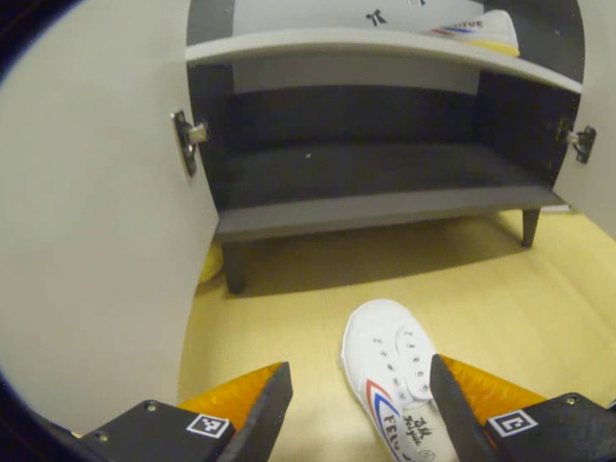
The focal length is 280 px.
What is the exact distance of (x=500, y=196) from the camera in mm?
271

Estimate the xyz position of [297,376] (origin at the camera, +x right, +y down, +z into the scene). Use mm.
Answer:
(-16, 165, 236)

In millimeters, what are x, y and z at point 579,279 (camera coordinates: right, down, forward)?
(417, 89, 253)

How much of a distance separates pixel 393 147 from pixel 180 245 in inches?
14.61

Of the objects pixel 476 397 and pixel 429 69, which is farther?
pixel 429 69

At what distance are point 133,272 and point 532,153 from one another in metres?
0.514

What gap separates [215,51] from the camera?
0.168 meters

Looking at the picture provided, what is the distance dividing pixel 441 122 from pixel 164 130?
485 millimetres

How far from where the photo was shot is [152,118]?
5.59 inches

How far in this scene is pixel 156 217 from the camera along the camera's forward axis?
0.155m

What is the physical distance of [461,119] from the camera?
1.440 ft

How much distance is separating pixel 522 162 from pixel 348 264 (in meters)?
0.353

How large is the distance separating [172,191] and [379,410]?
0.792 feet

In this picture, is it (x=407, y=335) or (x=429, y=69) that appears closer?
(x=407, y=335)

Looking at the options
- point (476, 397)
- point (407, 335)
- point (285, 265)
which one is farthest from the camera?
point (285, 265)

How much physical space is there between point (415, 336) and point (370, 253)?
0.178 meters

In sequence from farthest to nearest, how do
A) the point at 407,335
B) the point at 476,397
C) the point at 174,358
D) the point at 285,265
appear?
the point at 285,265
the point at 407,335
the point at 174,358
the point at 476,397

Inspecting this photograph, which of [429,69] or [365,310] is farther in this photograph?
[429,69]

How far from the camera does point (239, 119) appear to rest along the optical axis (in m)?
0.429

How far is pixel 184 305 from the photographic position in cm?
17.6

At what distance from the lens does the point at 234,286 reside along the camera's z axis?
1.105ft

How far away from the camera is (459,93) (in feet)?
1.336

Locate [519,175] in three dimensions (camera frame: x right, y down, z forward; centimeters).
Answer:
(32.3, -10.1, 31.7)
